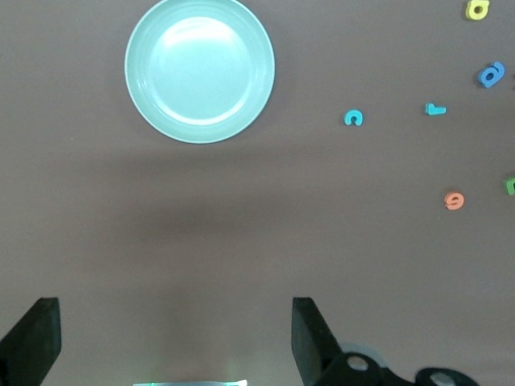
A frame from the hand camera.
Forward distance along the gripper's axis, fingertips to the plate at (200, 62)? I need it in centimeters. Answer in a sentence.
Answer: The plate at (200, 62) is 38.4 centimetres ahead.
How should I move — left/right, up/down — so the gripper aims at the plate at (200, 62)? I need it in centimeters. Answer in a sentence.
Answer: Jog 0.7 centimetres to the right and 15.8 centimetres up.
